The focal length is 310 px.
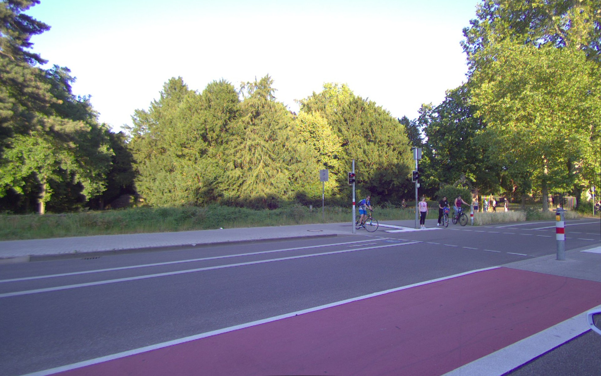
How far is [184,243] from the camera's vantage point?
10685 millimetres

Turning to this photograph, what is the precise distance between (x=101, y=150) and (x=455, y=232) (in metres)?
38.7

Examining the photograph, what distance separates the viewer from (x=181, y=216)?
627 inches

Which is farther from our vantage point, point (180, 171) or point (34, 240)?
point (180, 171)

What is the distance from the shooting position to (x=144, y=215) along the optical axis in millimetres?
15256

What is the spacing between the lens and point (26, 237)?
459 inches

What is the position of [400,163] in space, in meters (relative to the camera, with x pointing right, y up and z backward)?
(12.17, 3.21, -38.34)

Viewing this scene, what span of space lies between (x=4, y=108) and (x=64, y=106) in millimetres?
11606

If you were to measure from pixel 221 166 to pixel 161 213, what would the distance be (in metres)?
20.1

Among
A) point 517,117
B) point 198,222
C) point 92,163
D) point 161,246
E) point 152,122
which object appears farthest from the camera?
point 152,122

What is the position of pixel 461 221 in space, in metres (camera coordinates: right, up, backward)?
(9.82, -1.88, -19.11)

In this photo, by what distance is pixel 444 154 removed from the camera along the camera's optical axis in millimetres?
47727

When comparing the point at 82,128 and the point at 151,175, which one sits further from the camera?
the point at 151,175

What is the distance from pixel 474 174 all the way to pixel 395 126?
866 inches

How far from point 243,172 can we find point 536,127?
2784 cm

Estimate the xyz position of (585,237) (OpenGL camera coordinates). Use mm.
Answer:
(10390, -1683, -11339)

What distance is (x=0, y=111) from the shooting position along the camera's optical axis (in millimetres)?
22366

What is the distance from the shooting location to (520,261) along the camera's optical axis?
730 cm

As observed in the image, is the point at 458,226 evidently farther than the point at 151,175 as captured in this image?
No

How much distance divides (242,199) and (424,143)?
32668mm

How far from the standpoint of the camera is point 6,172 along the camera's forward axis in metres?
30.5

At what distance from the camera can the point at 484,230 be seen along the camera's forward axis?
14550mm

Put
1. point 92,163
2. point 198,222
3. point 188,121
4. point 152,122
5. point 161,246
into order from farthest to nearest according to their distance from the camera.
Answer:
point 152,122 > point 92,163 > point 188,121 > point 198,222 > point 161,246
